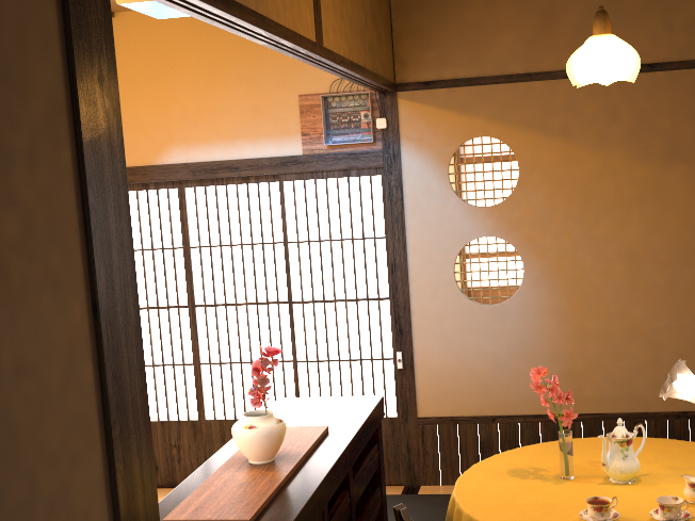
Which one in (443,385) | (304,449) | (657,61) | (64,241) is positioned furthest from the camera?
(443,385)

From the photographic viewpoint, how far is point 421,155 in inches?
224

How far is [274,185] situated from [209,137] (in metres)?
2.04

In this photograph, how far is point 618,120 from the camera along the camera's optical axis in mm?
5425

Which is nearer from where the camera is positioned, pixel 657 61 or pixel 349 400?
pixel 349 400

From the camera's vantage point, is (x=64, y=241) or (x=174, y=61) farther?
(x=174, y=61)

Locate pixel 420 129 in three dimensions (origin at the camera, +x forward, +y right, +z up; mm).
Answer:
(5675, 440, 787)

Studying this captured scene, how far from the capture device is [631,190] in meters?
5.45

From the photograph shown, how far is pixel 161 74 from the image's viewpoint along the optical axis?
5.98 m

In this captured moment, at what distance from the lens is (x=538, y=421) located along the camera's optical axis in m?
5.69

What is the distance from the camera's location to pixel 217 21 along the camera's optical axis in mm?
2873

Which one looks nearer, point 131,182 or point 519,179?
point 519,179

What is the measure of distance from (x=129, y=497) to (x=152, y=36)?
14.7 ft

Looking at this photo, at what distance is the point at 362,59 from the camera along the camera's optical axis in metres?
4.73

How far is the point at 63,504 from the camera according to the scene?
1743mm

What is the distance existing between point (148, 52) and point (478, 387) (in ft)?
9.55

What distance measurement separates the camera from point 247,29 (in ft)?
10.0

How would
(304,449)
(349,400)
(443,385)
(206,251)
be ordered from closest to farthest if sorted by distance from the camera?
(304,449) < (349,400) < (443,385) < (206,251)

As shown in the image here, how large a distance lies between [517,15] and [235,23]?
2.96 m

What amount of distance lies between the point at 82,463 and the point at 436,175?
4100 mm

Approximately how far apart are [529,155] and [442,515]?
2156 millimetres

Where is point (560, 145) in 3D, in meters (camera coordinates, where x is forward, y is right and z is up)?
(5.51, 1.25, 0.68)

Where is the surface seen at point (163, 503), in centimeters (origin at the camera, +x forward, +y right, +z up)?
(301, -58, -77)
